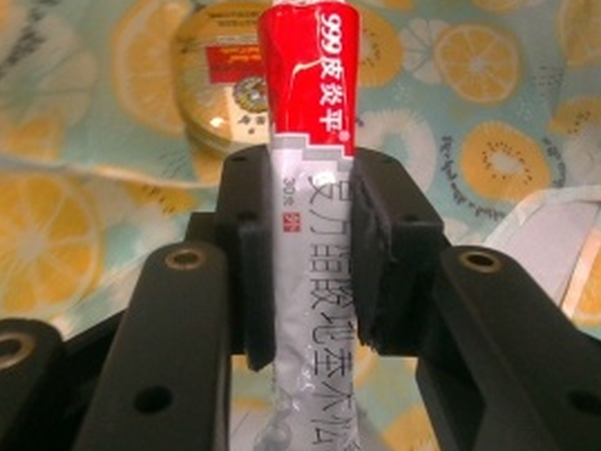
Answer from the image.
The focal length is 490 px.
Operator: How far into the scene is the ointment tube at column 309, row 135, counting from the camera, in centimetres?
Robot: Its depth is about 10 centimetres.
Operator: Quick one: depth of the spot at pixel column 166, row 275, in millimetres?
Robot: Its depth is about 73 millimetres.
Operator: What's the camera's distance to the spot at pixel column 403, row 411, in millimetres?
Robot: The spot at pixel column 403, row 411 sits about 166 millimetres away.
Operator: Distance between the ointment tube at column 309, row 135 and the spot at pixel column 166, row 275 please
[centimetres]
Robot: About 4 centimetres.
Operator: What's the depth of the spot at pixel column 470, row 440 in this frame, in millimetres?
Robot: I'd estimate 70 millimetres.
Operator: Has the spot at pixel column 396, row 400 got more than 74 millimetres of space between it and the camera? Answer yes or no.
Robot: Yes
